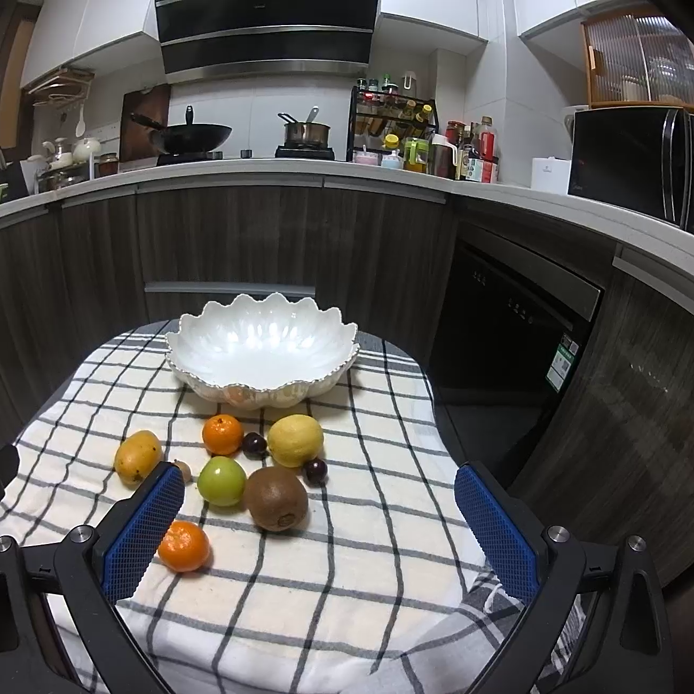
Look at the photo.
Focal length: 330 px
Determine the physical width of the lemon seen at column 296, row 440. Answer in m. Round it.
The lemon seen at column 296, row 440: about 0.06 m.
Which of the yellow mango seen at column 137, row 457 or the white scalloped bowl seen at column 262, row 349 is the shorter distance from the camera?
Pretty sure it's the yellow mango.
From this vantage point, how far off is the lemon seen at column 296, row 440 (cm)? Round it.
Roughly 33 cm from the viewpoint.
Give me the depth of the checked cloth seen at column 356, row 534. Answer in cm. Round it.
The checked cloth seen at column 356, row 534 sits about 28 cm away.
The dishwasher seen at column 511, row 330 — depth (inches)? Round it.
Looks like 23 in.
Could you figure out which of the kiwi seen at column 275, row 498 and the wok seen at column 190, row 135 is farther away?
The wok is farther.
